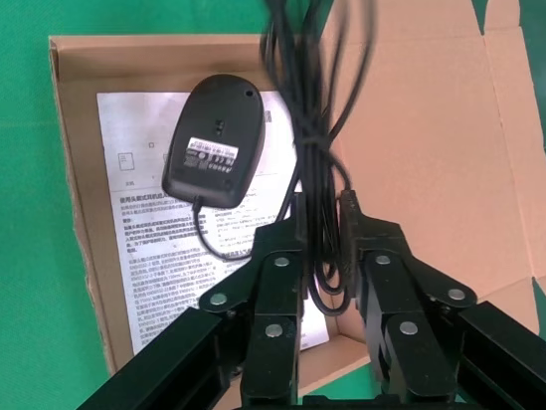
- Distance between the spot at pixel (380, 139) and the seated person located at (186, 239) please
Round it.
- Not visible
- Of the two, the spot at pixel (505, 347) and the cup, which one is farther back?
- No cup in this image
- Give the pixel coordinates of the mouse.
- (214, 152)
